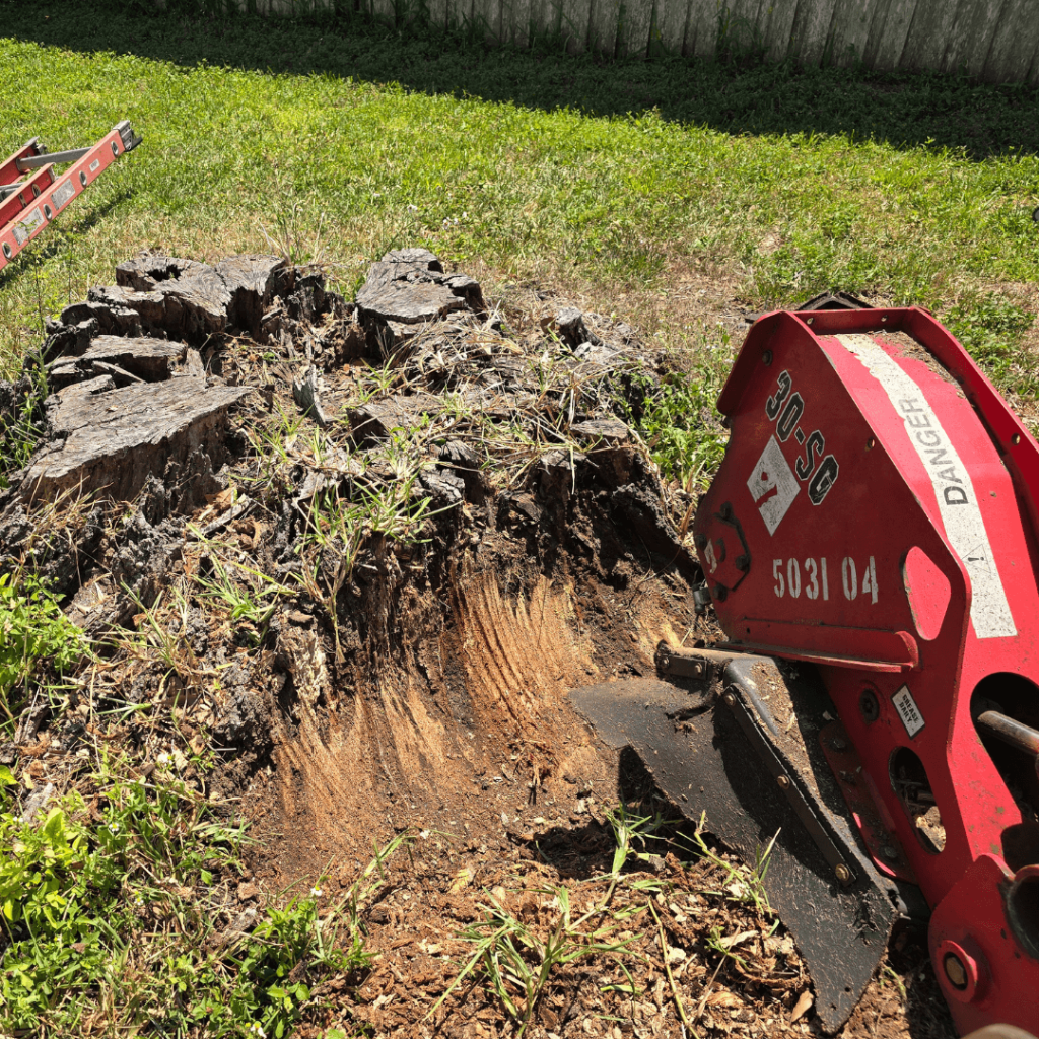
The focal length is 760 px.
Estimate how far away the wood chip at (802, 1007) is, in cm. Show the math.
Opposite edges: (809, 990), (793, 1023)
Physical span ≈ 9.7 cm
Span in pixels = sqrt((809 - 793)^2 + (1023 - 990)^2) = 37 px
Distance = focal length * physical span / span in pixels = 760 * 9.7 / 37 = 199.2 cm
